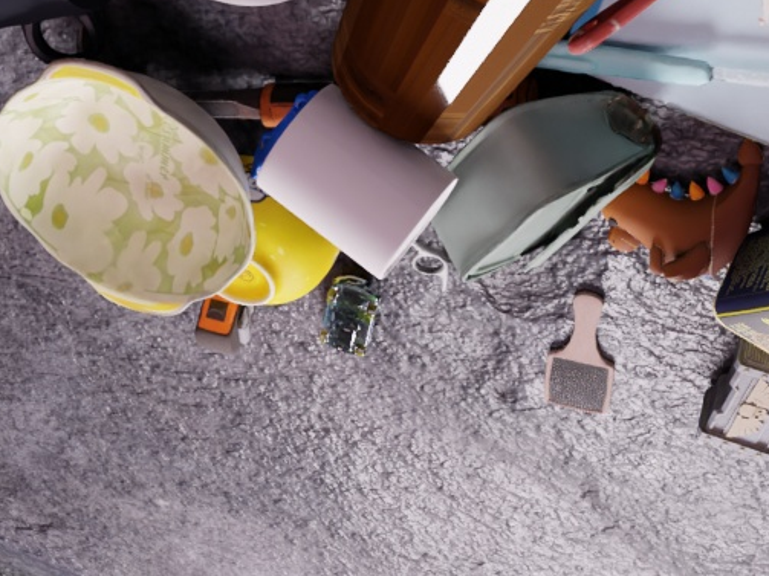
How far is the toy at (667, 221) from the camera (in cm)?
86.2
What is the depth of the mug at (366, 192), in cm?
82.5
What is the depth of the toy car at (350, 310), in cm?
105.5
